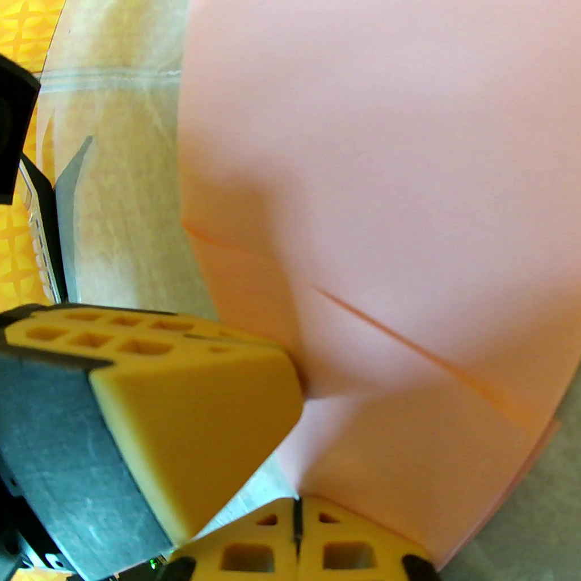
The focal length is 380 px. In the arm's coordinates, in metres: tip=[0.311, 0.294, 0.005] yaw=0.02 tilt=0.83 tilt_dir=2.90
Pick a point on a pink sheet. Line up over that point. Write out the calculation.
Pink sheet: pixel (407, 182)
Spot straight below the gripper: (306, 498)
Gap right in the image: about 0.024 m
Gap up in the image: about 0.077 m
Image right, in the arm's axes = (cos(yaw), sin(yaw)) = (cos(0.02), sin(0.02)) = (1.000, 0.020)
Image up, in the arm's axes = (-sin(yaw), cos(yaw)) = (-0.020, 1.000)
Move = gap right * image right + gap up * image up = 0.024 * (1.000, 0.020) + 0.077 * (-0.020, 1.000) = (0.022, 0.077) m
Goal = tip + move = (0.311, 0.294) + (0.022, 0.077) = (0.333, 0.371) m
Distance to move = sqrt(0.022^2 + 0.077^2) = 0.080 m
Lined up before moving (within 0.02 m)? 0.080 >= 0.02, so no
